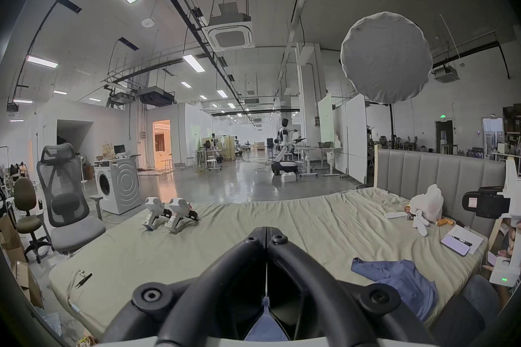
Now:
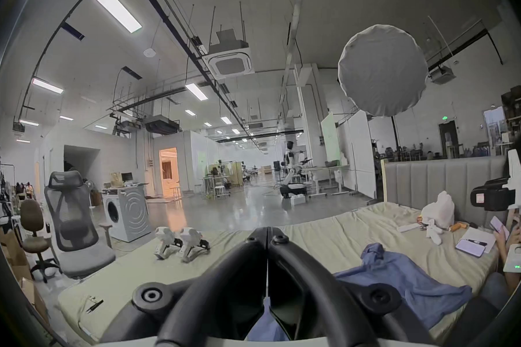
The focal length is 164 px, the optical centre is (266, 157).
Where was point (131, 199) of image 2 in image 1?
[123, 170]
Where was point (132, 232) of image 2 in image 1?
[123, 204]
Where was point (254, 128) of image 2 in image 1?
[250, 103]
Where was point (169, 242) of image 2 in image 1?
[158, 212]
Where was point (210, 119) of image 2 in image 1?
[206, 92]
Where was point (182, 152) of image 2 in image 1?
[175, 124]
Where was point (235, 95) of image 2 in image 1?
[233, 69]
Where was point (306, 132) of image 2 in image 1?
[302, 111]
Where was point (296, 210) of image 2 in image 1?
[286, 188]
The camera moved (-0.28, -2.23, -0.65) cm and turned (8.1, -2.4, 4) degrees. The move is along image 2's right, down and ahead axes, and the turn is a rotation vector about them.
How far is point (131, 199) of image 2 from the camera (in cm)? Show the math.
Same point in image 1: (123, 170)
Lens distortion: too large to triangulate
Depth ≈ 192.8 cm
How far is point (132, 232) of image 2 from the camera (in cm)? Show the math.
Same point in image 1: (123, 204)
Lens distortion: too large to triangulate
Depth ≈ 179.4 cm
